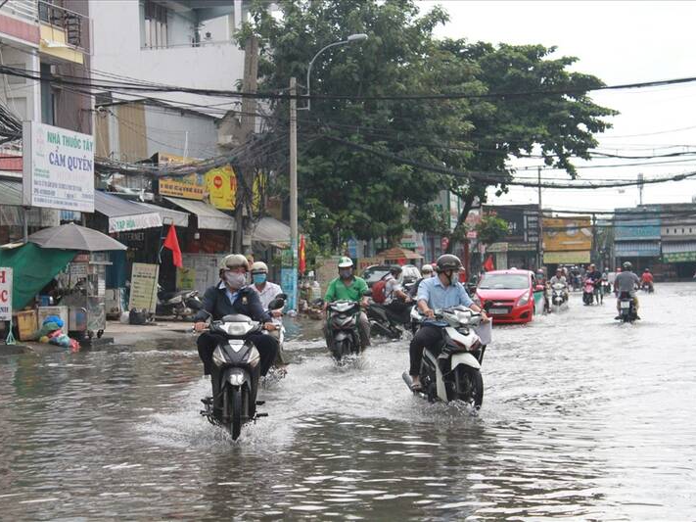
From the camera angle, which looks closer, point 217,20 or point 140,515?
point 140,515

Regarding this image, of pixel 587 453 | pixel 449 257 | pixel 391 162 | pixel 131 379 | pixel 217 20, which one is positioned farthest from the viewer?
pixel 217 20

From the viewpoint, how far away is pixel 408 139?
37551 mm

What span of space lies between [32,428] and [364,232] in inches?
1076

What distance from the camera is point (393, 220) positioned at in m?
37.8

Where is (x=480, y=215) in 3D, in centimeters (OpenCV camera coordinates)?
(1020, -347, 7815)

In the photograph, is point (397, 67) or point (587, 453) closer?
point (587, 453)

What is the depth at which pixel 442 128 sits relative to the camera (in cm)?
3869

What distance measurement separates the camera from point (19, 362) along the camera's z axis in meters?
17.0

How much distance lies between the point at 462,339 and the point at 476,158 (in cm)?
3835

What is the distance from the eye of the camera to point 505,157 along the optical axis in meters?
48.4

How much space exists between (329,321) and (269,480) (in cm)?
799

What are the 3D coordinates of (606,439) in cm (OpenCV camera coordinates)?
(223, 154, 875)

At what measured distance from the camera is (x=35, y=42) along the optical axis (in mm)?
25436

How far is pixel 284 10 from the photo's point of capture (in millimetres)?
38169

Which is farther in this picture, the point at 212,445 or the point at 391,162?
the point at 391,162

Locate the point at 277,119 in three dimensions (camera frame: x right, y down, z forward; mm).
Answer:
(-2211, -4422, 31717)

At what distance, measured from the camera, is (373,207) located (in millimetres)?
36790

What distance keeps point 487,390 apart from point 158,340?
11.5m

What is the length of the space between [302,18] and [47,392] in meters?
26.7

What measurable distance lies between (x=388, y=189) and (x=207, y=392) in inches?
963

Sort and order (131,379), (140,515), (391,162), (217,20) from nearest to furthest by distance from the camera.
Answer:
(140,515), (131,379), (391,162), (217,20)

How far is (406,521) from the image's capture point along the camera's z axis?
5.81 meters
